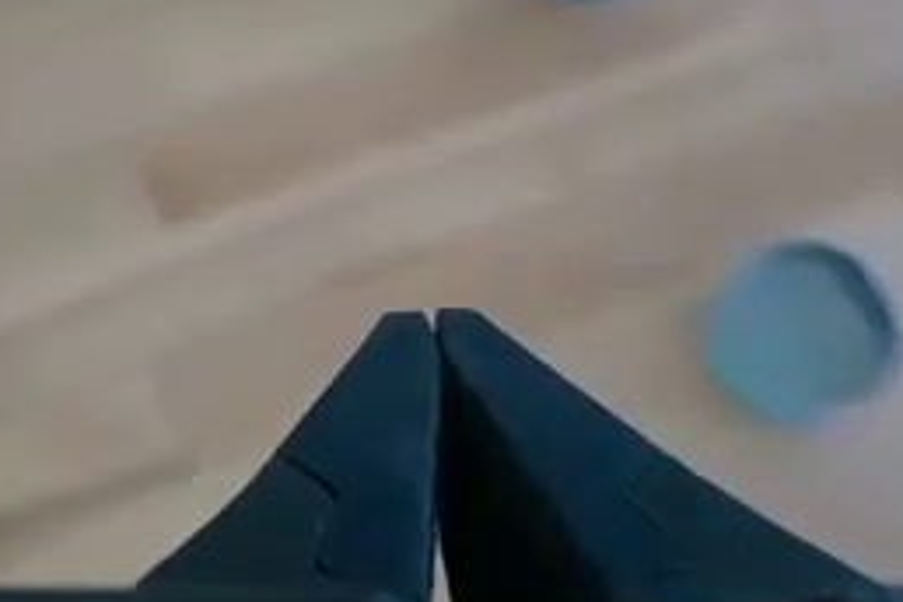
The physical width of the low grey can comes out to 0.074 m.
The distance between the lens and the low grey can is 0.425 m.
